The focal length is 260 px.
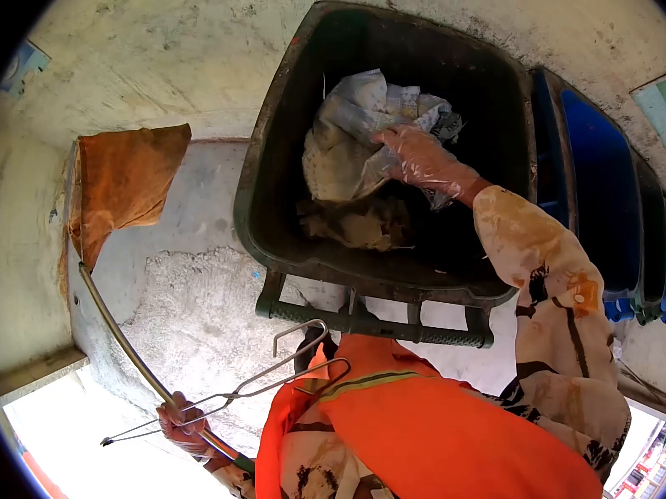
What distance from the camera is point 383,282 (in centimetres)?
39.1

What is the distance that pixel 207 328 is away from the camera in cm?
140.6

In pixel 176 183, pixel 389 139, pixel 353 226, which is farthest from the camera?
pixel 176 183

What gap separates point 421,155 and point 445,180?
0.166ft

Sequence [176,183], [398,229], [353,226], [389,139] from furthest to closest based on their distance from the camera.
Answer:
1. [176,183]
2. [398,229]
3. [353,226]
4. [389,139]

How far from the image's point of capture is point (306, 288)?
1.444 m

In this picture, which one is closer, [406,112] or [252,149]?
[252,149]

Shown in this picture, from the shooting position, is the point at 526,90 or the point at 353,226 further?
the point at 353,226

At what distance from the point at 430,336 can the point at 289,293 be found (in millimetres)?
1143

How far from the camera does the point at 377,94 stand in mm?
596

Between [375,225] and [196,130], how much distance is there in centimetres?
117.6

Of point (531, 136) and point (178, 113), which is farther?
point (178, 113)

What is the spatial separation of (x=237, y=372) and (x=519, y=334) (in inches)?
61.67

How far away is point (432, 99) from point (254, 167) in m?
0.574

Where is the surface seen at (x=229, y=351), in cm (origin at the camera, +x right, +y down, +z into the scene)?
(-63.8, 61.7, 138.9)

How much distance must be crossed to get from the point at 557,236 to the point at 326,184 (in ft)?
1.746

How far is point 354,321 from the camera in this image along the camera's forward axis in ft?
1.193

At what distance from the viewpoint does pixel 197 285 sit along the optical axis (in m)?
1.419

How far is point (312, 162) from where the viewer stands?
0.655 m

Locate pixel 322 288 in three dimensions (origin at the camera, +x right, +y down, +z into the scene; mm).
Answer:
(-58, 216, 1430)

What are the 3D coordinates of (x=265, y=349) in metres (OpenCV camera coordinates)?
(-0.410, 0.588, 1.408)

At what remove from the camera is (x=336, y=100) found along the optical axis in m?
0.644

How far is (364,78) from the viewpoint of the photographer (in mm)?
591
